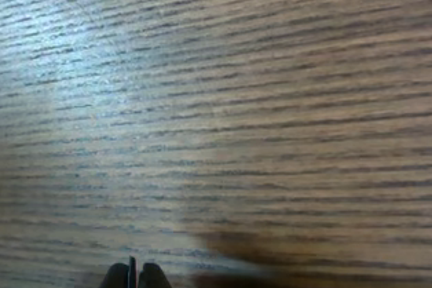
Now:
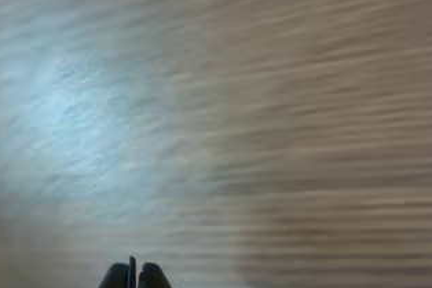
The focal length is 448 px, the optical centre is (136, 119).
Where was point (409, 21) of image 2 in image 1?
out of view
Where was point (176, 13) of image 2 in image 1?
out of view
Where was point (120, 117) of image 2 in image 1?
out of view
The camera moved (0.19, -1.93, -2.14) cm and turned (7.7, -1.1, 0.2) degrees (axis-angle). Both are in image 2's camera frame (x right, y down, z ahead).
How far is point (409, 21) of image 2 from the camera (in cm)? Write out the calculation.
In image 1: out of view, so can't triangulate
Depth by eye: about 9.9 cm
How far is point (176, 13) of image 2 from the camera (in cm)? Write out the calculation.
In image 1: out of view, so can't triangulate
Depth by eye: about 12.6 cm
